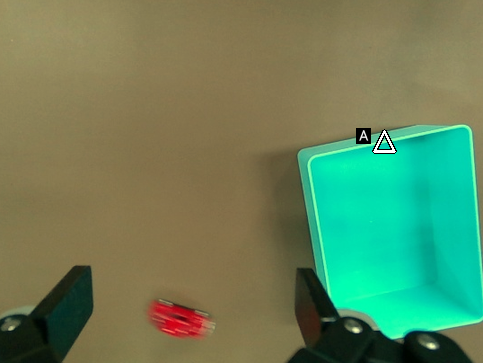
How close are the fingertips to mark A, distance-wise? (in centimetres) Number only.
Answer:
42.7
